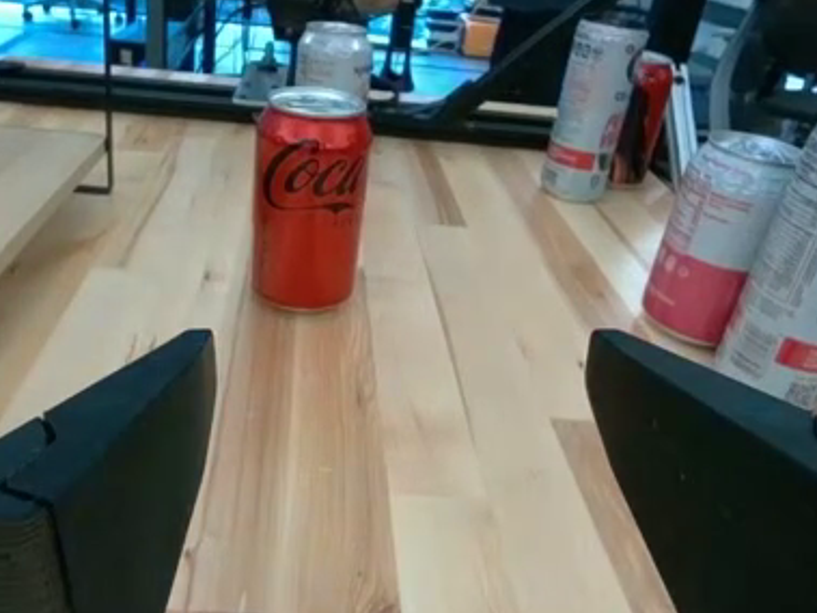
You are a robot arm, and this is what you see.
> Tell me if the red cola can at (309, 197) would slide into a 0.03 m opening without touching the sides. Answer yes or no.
No.
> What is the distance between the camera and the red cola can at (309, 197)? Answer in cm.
37.5 cm.
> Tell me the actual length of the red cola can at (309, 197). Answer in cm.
12.7 cm.
